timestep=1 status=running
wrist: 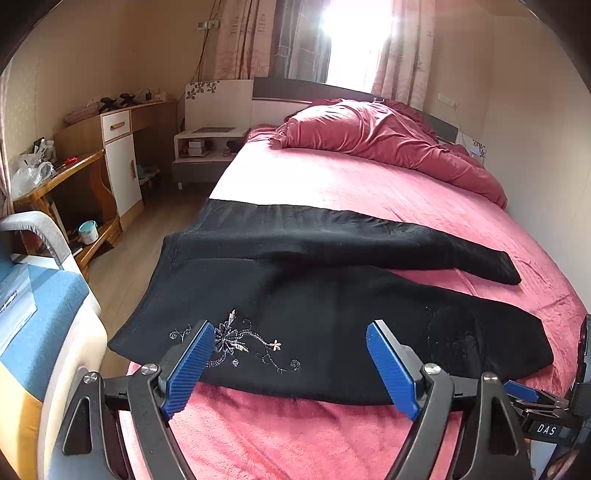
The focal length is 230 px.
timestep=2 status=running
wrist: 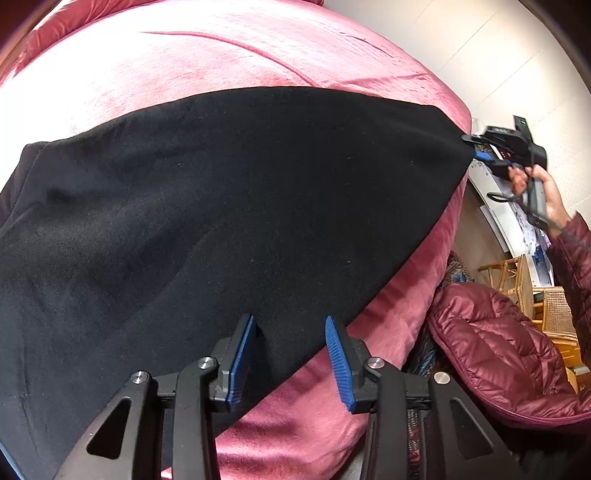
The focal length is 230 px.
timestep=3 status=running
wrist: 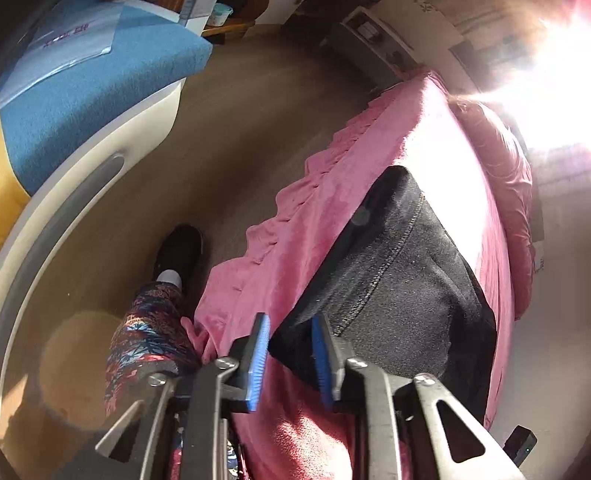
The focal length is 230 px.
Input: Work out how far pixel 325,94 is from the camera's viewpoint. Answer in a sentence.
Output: It's about 0.93 metres away.
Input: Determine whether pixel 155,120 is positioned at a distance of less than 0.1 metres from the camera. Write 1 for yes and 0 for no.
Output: 0
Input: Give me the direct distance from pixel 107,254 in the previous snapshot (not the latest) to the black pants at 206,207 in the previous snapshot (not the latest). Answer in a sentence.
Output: I'd say 0.07 metres.
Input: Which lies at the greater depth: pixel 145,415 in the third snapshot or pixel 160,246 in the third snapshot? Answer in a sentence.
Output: That's pixel 160,246 in the third snapshot.
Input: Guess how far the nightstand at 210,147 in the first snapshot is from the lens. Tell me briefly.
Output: 1.58 metres, roughly.
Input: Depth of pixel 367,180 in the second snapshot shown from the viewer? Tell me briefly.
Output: Looks like 0.18 metres.
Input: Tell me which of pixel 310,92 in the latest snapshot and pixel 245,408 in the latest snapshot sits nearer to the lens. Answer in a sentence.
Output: That's pixel 245,408 in the latest snapshot.
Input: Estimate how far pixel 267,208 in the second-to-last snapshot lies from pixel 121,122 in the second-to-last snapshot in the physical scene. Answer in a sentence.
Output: They're about 0.14 metres apart.
